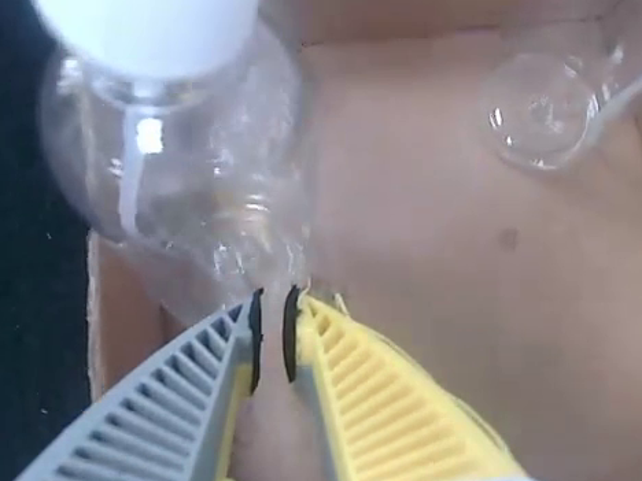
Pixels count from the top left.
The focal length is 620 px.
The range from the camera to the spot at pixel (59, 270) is 185 millimeters.
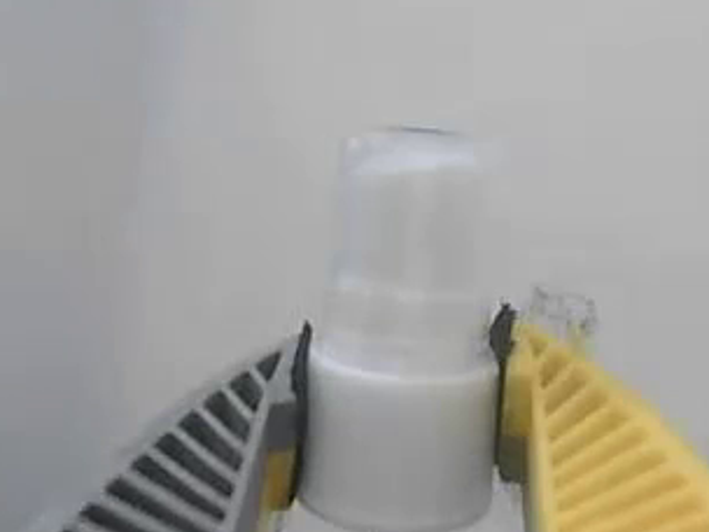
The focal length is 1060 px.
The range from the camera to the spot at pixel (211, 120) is 1097 millimeters.
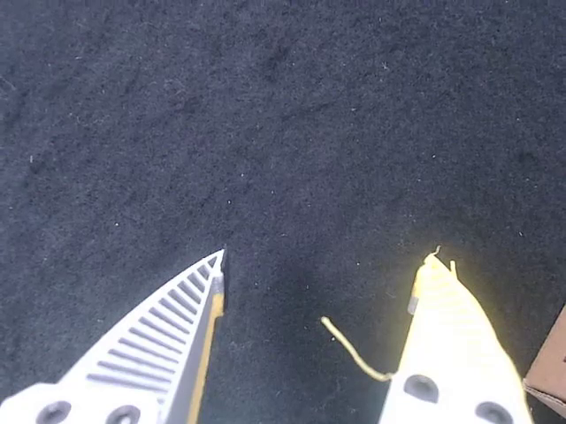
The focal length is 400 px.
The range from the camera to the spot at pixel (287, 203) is 181 millimeters.
